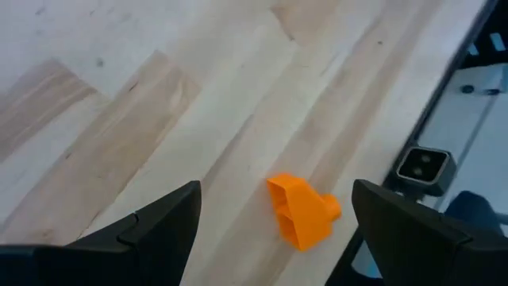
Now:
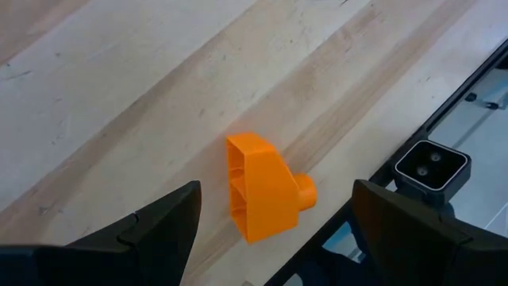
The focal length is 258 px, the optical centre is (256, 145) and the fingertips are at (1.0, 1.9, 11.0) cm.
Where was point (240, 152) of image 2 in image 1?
[281, 188]
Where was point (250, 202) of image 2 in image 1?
[296, 223]
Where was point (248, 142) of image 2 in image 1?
[285, 180]
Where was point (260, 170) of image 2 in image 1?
[297, 198]
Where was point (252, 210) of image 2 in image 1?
[299, 228]
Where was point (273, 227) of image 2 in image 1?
[316, 236]
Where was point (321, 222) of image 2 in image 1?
[352, 230]
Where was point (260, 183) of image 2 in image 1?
[299, 206]
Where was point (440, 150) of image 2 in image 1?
[428, 152]
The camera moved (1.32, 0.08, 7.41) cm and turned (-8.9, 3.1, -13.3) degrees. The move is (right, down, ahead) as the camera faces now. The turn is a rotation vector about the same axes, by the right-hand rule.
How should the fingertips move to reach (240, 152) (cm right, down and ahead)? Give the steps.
Match in image 1: (281, 188)
Lens distortion: small
Corrected for the turn = (281, 188) rotated by (8.9, -3.1, 13.3) degrees = (261, 151)
Parallax in x = 261 - 240 = 21 px
Pixels from centre = 261 - 256 = 5 px
Depth = (focal length * move right - pixels from centre * move ahead) / parallax = (258 * 1.32 - 5 * 7.41) / 21 = (340.56 - 37.05) / 21 = 303.51 / 21 = 14.5 cm
Right of the camera = (x - centre x) * depth / focal length = (240 - 256) * 14.5 / 258 = -0.9 cm
Down from the camera = (y - centre y) * depth / focal length = (152 - 145) * 14.5 / 258 = 0.4 cm
From the fingertips = (right, down, depth) - fingertips = (-0.9, 0.4, 14.5) - (1.0, 1.9, 11.0) = (-1.9, -1.5, 3.5) cm
Between the fingers? no
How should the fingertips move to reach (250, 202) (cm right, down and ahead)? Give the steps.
Match in image 1: (296, 223)
Lens distortion: small
Corrected for the turn = (296, 223) rotated by (8.9, -3.1, 13.3) degrees = (267, 186)
Parallax in x = 267 - 250 = 17 px
Pixels from centre = 267 - 256 = 11 px
Depth = (focal length * move right - pixels from centre * move ahead) / parallax = (258 * 1.32 - 11 * 7.41) / 17 = (340.56 - 81.51) / 17 = 259.05 / 17 = 15.2 cm
Right of the camera = (x - centre x) * depth / focal length = (250 - 256) * 15.2 / 258 = -0.4 cm
Down from the camera = (y - centre y) * depth / focal length = (202 - 145) * 15.2 / 258 = 3.4 cm
From the fingertips = (right, down, depth) - fingertips = (-0.4, 3.4, 15.2) - (1.0, 1.9, 11.0) = (-1.4, 1.5, 4.2) cm
Between the fingers? no
